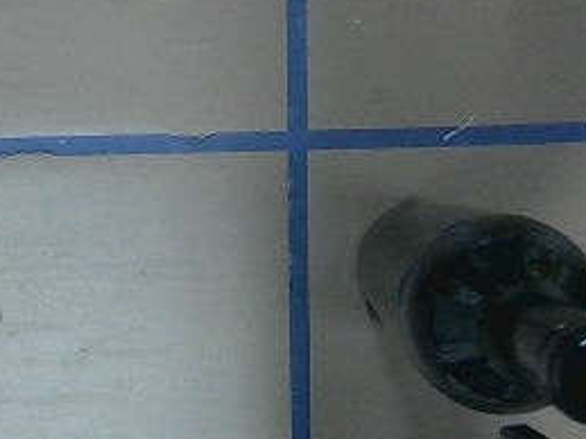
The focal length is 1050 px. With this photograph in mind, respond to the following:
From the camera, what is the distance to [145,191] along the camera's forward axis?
0.520m

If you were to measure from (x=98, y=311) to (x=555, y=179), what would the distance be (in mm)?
237

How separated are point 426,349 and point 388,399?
0.163 m

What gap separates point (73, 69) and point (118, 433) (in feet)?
0.610

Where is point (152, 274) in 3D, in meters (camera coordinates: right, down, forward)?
(-0.071, 0.028, 0.523)

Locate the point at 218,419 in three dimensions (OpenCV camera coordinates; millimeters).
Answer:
(-38, 102, 532)

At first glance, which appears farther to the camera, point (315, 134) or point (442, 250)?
point (315, 134)

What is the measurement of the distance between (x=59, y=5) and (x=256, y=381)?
21.3cm

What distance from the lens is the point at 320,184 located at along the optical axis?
0.528 metres

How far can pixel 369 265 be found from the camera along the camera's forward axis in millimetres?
515

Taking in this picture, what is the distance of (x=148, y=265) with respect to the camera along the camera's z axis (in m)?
0.523

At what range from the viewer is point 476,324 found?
1.201 feet

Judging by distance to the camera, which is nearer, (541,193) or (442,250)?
(442,250)

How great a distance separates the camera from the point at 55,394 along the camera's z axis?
1.718ft

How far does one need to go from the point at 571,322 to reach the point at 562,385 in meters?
0.026

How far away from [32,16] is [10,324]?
6.10 inches

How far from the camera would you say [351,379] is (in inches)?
21.14

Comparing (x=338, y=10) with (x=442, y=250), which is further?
(x=338, y=10)

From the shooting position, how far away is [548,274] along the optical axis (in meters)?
0.368

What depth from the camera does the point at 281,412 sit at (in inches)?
21.06

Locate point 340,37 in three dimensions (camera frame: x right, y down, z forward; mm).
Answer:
(23, -90, 523)
